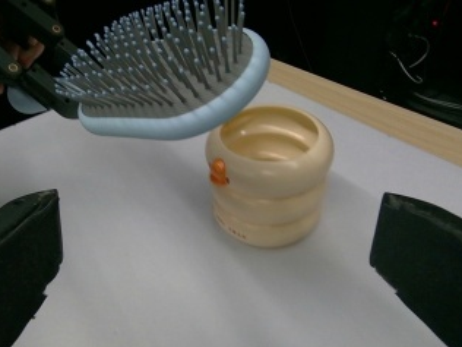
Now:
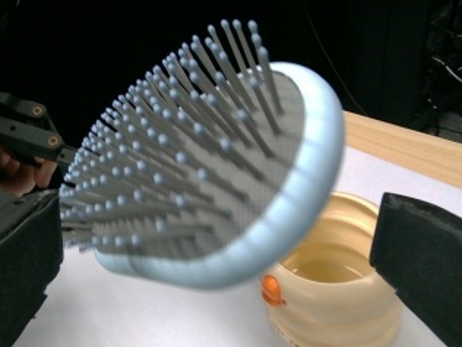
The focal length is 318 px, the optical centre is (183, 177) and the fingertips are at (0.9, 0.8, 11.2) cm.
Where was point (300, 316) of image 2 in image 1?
[238, 195]
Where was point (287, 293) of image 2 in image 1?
[230, 171]
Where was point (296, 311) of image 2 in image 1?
[235, 188]
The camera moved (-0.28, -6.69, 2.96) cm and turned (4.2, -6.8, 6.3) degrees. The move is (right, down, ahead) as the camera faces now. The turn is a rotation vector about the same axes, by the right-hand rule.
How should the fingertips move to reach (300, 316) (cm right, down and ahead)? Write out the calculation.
Same point in image 1: (238, 195)
Lens distortion: small
Without the rotation = (238, 195) rotated by (-4.2, 6.8, -6.3) degrees = (281, 211)
Shift in y = 211 - 316 = -105 px
Pixels from centre = 211 - 177 = 34 px
Depth = (focal length · move down - pixels from centre · move ahead) / shift = (318 · (-6.69) - 34 · 2.96) / (-105) = (-2127.42 - 100.64) / (-105) = -2228.06 / (-105) = 21.2 cm
Right of the camera ≈ 7.9 cm
Down from the camera ≈ 9.4 cm
Offset = (right, down, depth) - fingertips = (7.9, 9.4, 21.2) - (0.9, 0.8, 11.2) = (7.0, 8.6, 10.0) cm
Would closing now pinch that exact spot? no
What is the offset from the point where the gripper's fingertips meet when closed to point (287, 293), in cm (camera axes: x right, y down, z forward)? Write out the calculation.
Same point in image 1: (230, 171)
Lens distortion: small
Without the rotation = (230, 171) rotated by (-4.2, 6.8, -6.3) degrees = (270, 187)
Shift in y = 187 - 293 = -106 px
Pixels from centre = 187 - 177 = 10 px
Depth = (focal length · move down - pixels from centre · move ahead) / shift = (318 · (-6.69) - 10 · 2.96) / (-106) = (-2127.42 - 29.6) / (-106) = -2157.02 / (-106) = 20.3 cm
Right of the camera = (x - centre x) · depth / focal length = (287 - 183) · 20.3 / 318 = 6.6 cm
Down from the camera = (y - centre y) · depth / focal length = (293 - 177) · 20.3 / 318 = 7.4 cm
Offset = (right, down, depth) - fingertips = (6.6, 7.4, 20.3) - (0.9, 0.8, 11.2) = (5.7, 6.6, 9.1) cm
Would closing now pinch that exact spot? no
